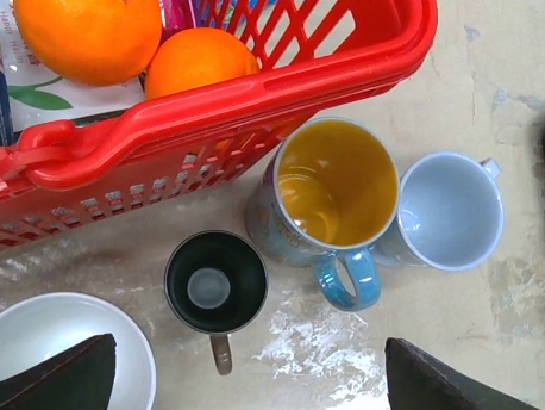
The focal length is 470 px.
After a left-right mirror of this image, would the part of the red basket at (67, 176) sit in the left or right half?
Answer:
right
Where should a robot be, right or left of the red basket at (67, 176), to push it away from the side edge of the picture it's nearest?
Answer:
left
